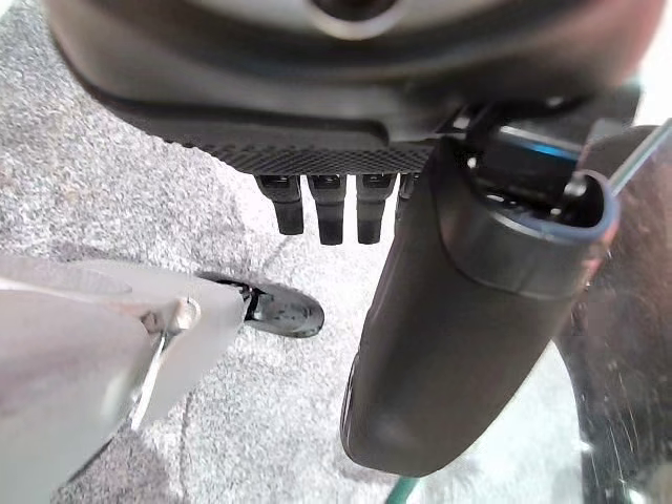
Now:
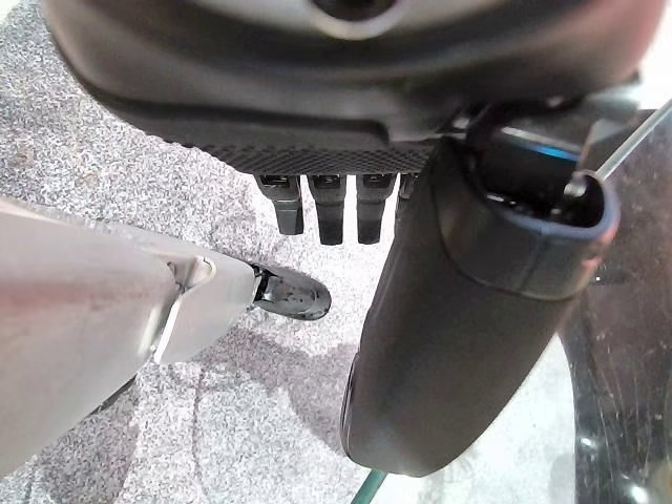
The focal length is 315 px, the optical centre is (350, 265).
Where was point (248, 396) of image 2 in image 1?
[238, 419]
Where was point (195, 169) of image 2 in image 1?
[182, 185]
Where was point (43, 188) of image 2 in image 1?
[22, 207]
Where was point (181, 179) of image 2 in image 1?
[167, 195]
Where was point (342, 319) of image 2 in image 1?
[336, 336]
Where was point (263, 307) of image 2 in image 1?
[253, 326]
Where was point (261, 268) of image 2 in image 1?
[251, 286]
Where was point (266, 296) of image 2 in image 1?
[256, 315]
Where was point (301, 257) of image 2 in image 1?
[293, 273]
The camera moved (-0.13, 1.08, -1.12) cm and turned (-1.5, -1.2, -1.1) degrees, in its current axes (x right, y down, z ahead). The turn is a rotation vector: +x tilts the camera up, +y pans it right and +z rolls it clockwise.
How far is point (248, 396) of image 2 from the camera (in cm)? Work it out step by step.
Match in image 1: (238, 419)
Lens distortion: small
With the camera's turn undone = (238, 419) rotated by (1.5, 1.2, 1.1) degrees = (244, 406)
Parallax in y = 406 - 396 = 10 px
Pixels from centre = 406 - 265 = 141 px
Depth = (focal length × move down - pixels from centre × move ahead) / parallax = (315 × 1.08 - 141 × (-1.12)) / 10 = (340.2 - (-157.92)) / 10 = 498.12 / 10 = 49.8 cm
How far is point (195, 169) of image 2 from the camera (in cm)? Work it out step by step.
Match in image 1: (182, 185)
Lens distortion: small
With the camera's turn undone = (182, 185) rotated by (1.5, 1.2, 1.1) degrees = (191, 174)
Parallax in y = 174 - 169 = 5 px, too small to triangulate
Depth ≈ 48.7 cm
